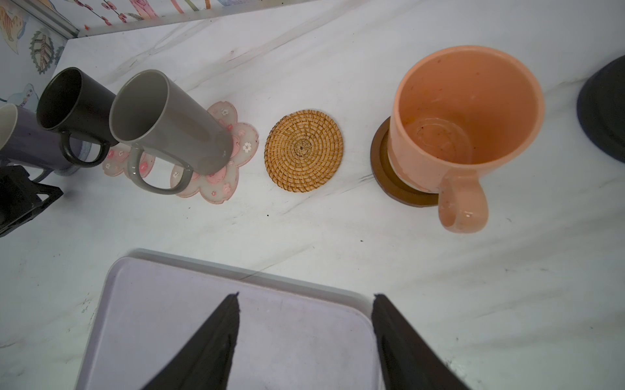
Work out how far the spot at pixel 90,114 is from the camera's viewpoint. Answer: 29.6 centimetres
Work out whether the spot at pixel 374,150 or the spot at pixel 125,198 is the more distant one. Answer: the spot at pixel 125,198
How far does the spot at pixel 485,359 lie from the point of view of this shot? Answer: 19.4 centimetres
